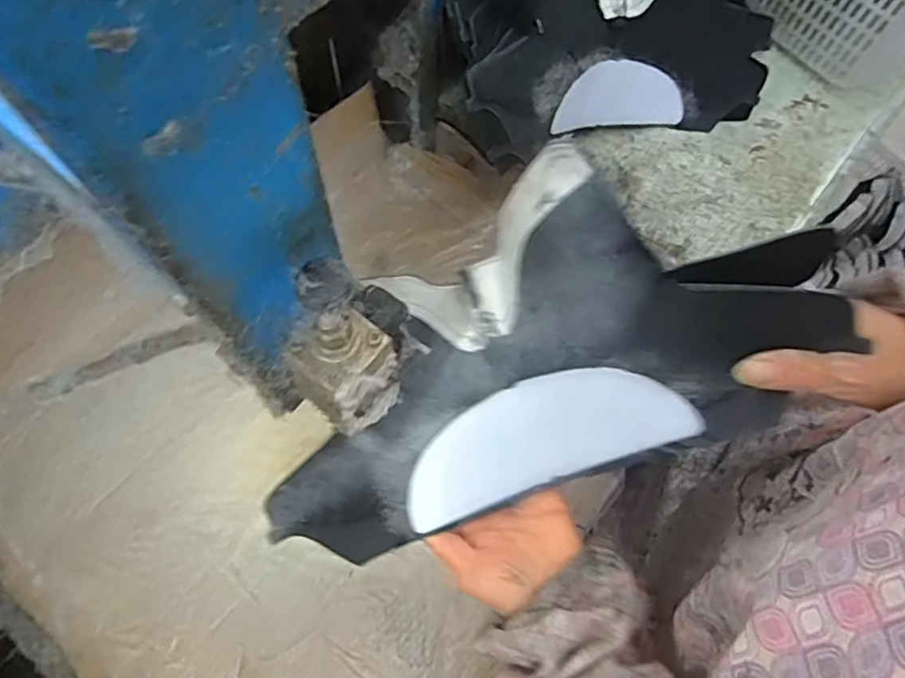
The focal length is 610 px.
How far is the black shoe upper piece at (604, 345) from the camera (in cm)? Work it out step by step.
Edges: (263, 506), (853, 307)
True size ≈ 38.9 cm
Size in pixels = sqrt((853 - 263)^2 + (506 - 307)^2) = 623 px
Depth = focal length * true size / size in pixels = 610 * 38.9 / 623 = 38.1 cm
